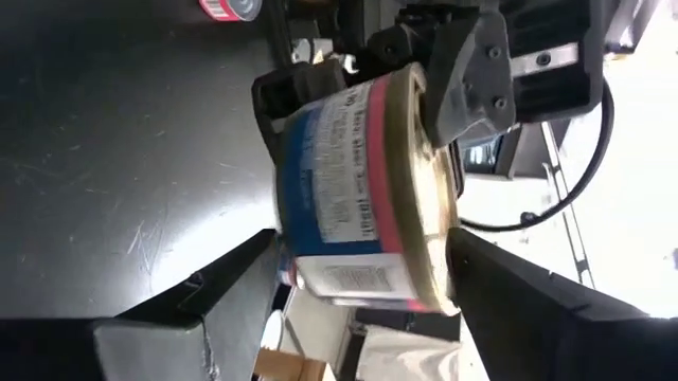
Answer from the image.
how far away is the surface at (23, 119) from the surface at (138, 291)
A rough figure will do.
16 centimetres.
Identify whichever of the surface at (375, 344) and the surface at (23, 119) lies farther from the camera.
The surface at (375, 344).
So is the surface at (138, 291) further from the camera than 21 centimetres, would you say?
Yes.
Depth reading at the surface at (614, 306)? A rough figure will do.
6 centimetres.
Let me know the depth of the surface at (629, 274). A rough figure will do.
316 centimetres.
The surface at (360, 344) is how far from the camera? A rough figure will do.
464 centimetres.
